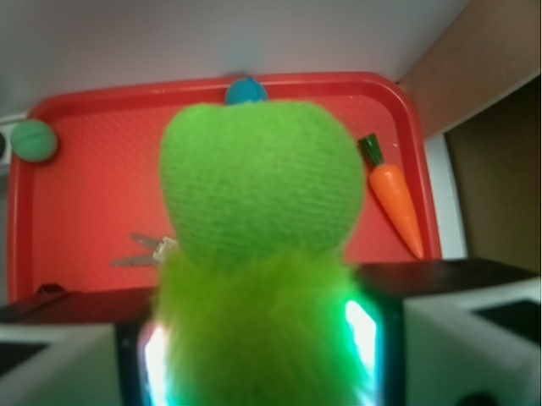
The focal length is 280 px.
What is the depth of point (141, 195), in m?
0.270
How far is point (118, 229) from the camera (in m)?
0.264
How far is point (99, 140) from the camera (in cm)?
27.7
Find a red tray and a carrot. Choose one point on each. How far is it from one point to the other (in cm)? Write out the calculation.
Red tray: at (78, 203), depth ≈ 26.7 cm
Carrot: at (386, 178), depth ≈ 26.3 cm
Gap across the image ≈ 30.0 cm
Depth gap = 26.7 - 26.3 = 0.4 cm
Distance = √(gap across the image² + depth gap²) = √(30.0² + 0.4²) = 30.0 cm
